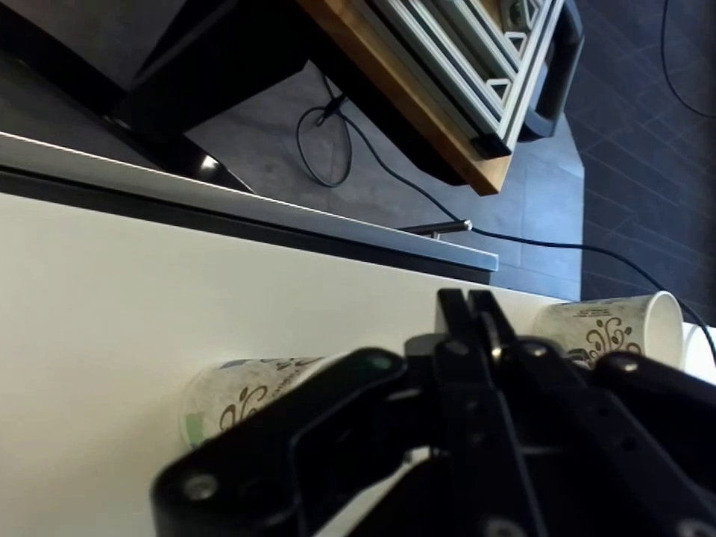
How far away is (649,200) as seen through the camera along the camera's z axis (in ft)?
9.736

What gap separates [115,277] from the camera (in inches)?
11.49

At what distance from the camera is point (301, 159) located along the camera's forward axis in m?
1.386

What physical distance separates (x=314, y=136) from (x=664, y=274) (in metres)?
2.481

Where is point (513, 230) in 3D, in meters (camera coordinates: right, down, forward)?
(0.582, -0.141, 2.045)

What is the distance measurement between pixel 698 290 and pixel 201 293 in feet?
12.390

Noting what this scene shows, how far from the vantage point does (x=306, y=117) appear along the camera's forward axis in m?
1.394

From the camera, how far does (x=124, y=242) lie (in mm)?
295

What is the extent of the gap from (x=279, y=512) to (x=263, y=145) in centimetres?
129.1

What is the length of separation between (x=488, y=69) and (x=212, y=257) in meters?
0.433

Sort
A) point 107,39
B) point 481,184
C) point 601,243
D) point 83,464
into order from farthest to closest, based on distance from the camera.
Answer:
1. point 601,243
2. point 107,39
3. point 481,184
4. point 83,464

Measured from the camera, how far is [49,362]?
0.270 metres

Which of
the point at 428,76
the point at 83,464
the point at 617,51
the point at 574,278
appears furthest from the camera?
the point at 617,51

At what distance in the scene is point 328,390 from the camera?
110mm

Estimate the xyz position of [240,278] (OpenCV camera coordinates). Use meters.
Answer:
(-0.072, 0.006, 0.338)

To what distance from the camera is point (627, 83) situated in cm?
284.3

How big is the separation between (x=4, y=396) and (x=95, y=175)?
0.429 feet

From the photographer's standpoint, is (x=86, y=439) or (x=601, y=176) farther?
(x=601, y=176)

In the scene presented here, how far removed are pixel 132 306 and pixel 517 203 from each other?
193.8 centimetres

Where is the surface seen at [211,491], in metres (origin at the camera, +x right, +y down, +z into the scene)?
(-0.022, 0.034, 0.084)

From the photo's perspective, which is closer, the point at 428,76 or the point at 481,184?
the point at 428,76

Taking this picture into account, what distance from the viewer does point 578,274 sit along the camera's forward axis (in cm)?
233.2
